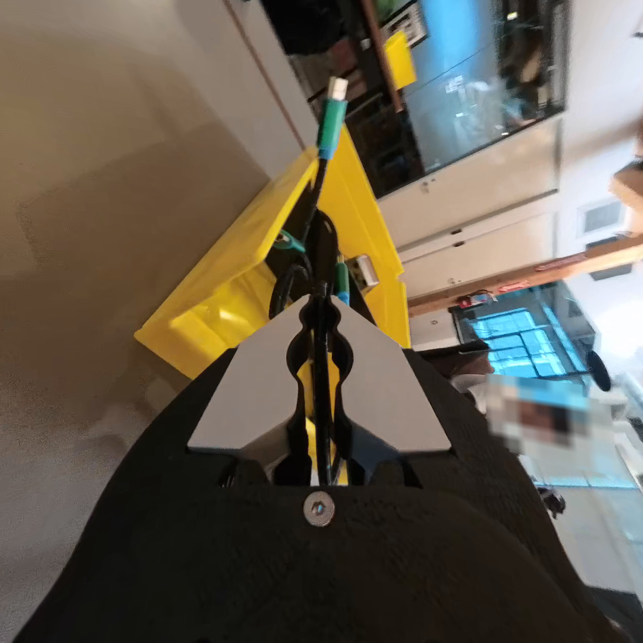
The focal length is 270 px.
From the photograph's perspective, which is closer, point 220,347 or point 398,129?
point 220,347

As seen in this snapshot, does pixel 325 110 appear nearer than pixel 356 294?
Yes

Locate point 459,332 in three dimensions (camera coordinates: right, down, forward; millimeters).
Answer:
(2140, 169, 4190)

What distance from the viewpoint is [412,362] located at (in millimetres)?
90

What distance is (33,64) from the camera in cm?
14.3

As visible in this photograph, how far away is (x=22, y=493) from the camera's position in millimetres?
104

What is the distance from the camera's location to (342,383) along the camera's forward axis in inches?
3.32

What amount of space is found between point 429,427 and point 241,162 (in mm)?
318

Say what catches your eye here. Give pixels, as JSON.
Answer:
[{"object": "yellow bin", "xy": [222, 264]}, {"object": "black hdmi cable", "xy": [322, 382]}]

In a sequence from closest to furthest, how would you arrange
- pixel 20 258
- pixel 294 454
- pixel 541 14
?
pixel 294 454
pixel 20 258
pixel 541 14

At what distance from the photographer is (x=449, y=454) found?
0.206 feet

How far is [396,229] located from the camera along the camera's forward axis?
4.312m

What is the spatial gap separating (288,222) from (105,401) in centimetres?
17.1

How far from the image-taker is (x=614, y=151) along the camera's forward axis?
10.449ft

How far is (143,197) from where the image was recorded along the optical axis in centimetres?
17.9

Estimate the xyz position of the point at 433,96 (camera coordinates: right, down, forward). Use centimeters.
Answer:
(127.7, -255.2, 306.6)

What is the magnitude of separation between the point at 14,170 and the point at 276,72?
1.550 ft

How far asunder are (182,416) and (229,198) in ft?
0.784
